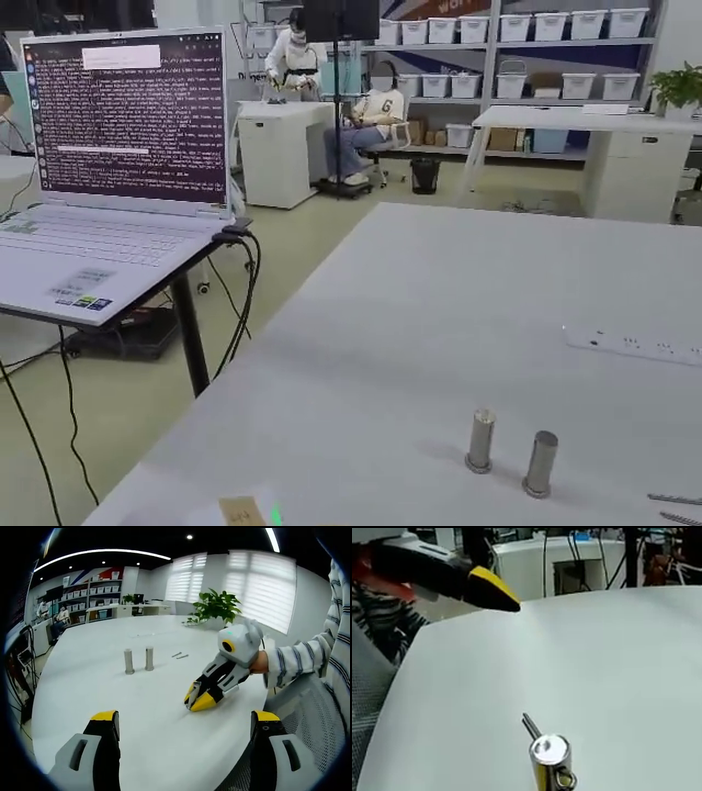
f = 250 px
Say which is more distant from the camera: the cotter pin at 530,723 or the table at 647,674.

The table

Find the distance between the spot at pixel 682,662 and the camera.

22.1 cm

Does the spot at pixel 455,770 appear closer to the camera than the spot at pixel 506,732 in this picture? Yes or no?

Yes

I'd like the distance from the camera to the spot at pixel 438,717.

20.0 cm

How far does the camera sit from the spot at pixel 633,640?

27.1 cm

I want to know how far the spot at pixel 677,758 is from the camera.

12.8 cm

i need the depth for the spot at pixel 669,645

25.2 cm

